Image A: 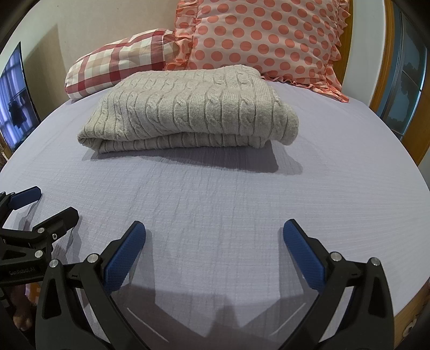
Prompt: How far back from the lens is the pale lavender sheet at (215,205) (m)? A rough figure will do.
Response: 0.14 meters

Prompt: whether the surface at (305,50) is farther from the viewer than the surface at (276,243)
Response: yes

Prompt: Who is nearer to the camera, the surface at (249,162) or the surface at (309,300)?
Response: the surface at (309,300)

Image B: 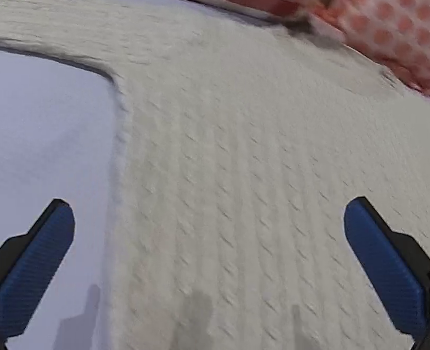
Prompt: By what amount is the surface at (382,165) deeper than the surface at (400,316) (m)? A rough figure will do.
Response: 0.21 meters

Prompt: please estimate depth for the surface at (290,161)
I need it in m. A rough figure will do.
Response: 0.25 meters

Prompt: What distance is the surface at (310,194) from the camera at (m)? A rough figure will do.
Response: 0.23 meters

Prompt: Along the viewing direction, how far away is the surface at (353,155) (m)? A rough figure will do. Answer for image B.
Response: 0.28 meters

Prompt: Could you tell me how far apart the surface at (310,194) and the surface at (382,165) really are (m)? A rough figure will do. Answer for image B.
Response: 0.11 meters

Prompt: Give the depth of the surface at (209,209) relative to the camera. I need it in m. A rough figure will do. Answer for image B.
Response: 0.20 meters

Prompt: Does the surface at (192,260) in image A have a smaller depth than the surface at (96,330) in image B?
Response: yes

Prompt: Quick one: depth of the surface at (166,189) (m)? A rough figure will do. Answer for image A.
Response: 0.15 meters

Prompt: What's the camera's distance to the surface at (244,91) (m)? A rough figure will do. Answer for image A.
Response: 0.14 meters

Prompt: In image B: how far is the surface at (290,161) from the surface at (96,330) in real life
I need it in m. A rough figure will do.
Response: 0.18 meters

